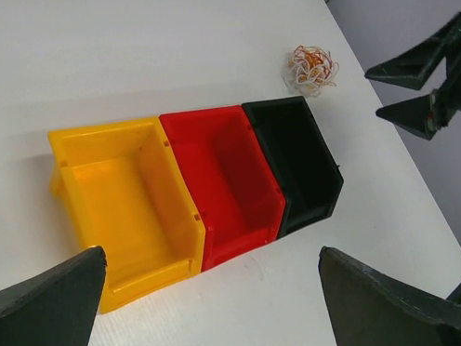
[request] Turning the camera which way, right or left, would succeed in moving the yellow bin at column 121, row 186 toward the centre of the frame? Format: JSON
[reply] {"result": "left"}
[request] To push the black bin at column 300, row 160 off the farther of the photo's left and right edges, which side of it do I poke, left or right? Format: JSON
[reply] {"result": "right"}
